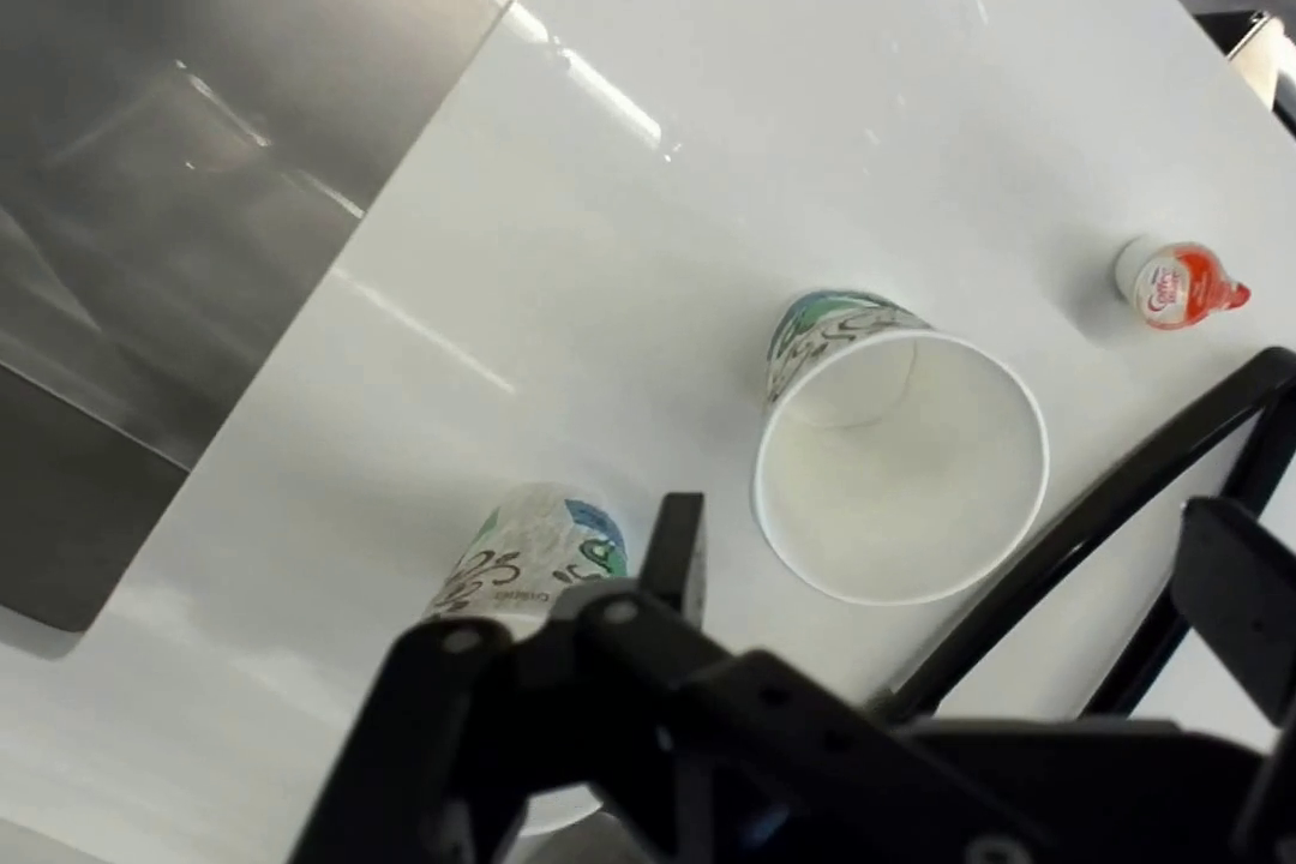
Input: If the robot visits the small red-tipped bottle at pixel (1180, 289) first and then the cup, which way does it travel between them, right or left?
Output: Left.
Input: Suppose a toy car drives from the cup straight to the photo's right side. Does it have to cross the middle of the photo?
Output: No.
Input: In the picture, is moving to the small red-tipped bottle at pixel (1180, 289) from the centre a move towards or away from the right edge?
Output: Towards.
